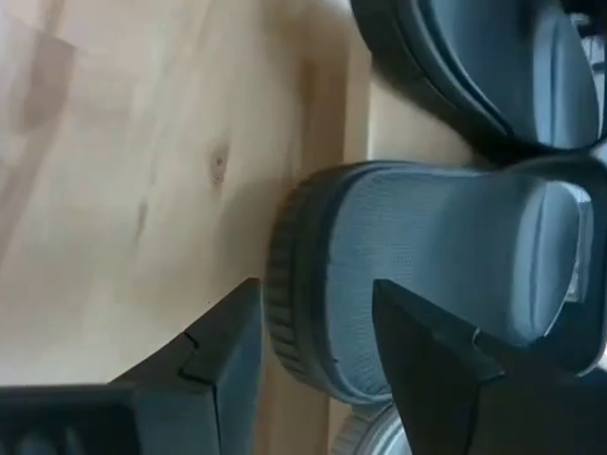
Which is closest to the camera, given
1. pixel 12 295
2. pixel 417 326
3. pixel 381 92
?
pixel 417 326

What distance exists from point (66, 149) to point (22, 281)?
4.3cm

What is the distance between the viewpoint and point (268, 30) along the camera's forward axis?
0.615 feet

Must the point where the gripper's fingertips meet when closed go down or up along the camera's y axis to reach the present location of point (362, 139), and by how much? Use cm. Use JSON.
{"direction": "up", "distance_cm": 5.4}

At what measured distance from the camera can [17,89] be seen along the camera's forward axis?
0.384 ft

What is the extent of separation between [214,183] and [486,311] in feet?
0.450

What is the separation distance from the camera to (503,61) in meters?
0.203

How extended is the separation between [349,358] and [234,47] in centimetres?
13.3

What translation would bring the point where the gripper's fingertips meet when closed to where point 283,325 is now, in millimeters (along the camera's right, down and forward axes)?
(-12, 12, 15)

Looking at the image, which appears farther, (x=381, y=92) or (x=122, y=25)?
(x=381, y=92)

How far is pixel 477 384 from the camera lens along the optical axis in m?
0.060

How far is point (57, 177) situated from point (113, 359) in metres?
0.064

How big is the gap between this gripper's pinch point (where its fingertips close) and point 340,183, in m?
0.035

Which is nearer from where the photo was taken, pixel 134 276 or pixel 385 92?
pixel 134 276

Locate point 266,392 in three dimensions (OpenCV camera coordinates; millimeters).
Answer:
(-18, 77, 191)

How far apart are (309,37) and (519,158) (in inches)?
5.18

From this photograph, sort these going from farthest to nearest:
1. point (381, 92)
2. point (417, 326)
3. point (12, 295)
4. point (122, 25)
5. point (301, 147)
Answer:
1. point (301, 147)
2. point (381, 92)
3. point (122, 25)
4. point (12, 295)
5. point (417, 326)

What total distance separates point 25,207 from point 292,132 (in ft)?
0.390

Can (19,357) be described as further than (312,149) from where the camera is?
No

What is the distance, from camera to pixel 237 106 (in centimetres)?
17.5

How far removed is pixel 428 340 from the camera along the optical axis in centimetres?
7.5

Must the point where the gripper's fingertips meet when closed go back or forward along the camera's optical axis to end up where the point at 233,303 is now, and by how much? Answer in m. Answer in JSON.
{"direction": "back", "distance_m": 0.022}

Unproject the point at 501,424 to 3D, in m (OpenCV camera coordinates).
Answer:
(0.026, 0.026, 0.055)

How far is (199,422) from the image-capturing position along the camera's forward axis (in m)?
0.053

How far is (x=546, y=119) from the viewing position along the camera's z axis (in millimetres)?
241

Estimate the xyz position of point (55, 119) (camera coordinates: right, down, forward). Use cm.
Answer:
(-7.8, -3.4, 12.5)

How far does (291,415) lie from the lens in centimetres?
19.6
